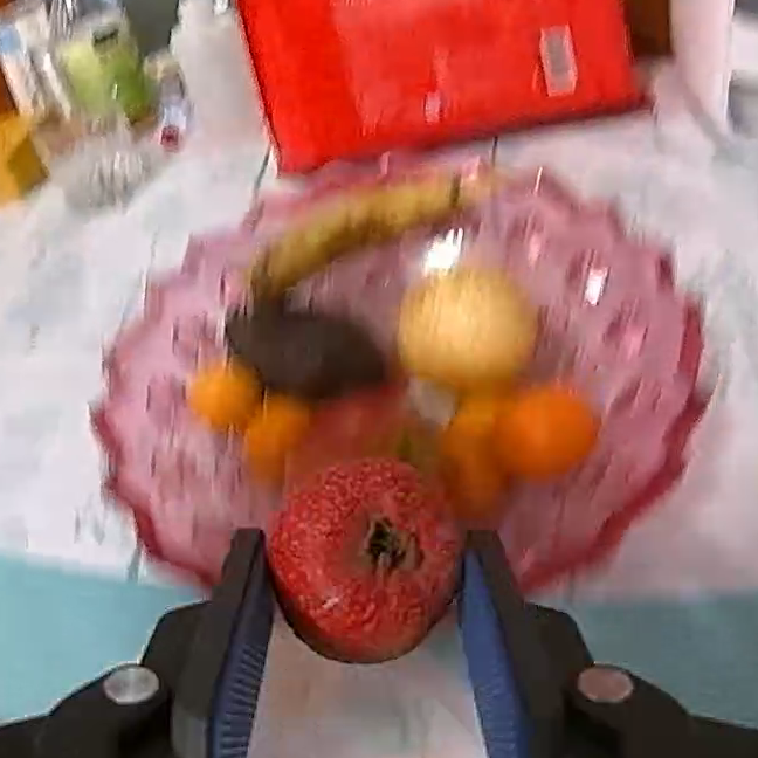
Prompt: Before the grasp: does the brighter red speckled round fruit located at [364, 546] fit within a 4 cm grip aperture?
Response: Yes

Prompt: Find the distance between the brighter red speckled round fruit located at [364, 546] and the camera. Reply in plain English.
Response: The camera sees the brighter red speckled round fruit located at [364, 546] at a depth of 10 cm.

